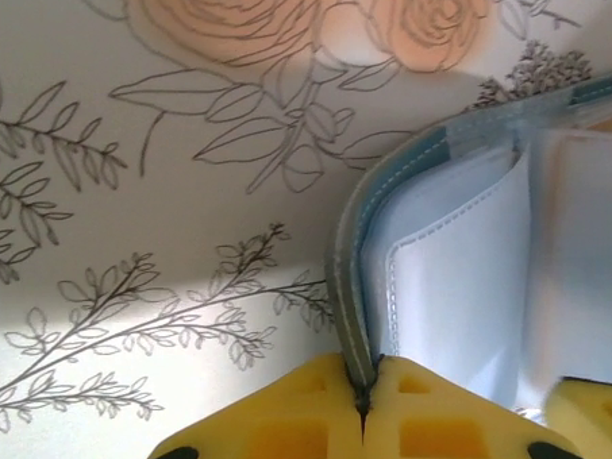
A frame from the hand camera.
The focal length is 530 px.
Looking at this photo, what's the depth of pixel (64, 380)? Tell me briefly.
It's 4.1 inches away.

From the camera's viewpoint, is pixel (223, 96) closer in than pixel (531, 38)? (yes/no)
yes

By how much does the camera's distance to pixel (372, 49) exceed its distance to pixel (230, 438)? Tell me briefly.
My estimate is 1.1 inches.

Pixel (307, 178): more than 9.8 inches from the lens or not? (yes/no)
no

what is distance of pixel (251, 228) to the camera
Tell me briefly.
Roughly 4.2 inches from the viewpoint.

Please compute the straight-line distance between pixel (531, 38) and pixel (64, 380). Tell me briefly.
Best guess: 4.8 inches.

